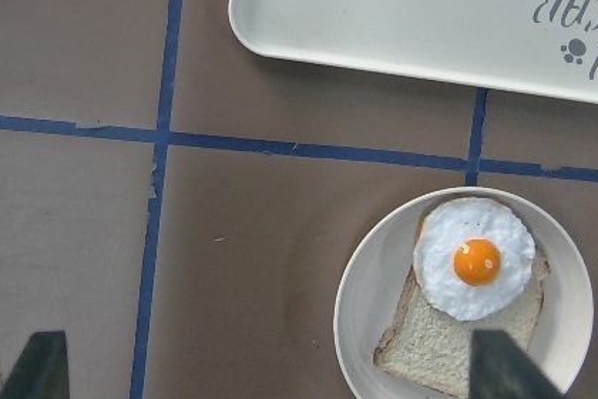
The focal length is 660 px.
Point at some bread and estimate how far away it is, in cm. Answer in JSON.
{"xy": [425, 349], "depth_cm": 49.7}
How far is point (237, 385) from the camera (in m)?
0.510
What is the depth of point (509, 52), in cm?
50.3
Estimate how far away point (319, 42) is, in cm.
49.3
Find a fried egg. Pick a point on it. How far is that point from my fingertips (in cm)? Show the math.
Where the fingertips would meet: at (262, 348), depth: about 16.0 cm
Fried egg: at (474, 250), depth: about 47.9 cm
Ahead = object depth - fingertip depth = 47.9 - 16.0 = 31.9 cm
Right of the fingertips: about 17.8 cm
Down from the fingertips: about 4.3 cm
Total distance = sqrt(ahead^2 + right^2 + down^2) = sqrt(31.9^2 + 17.8^2 + 4.3^2) = 36.8 cm
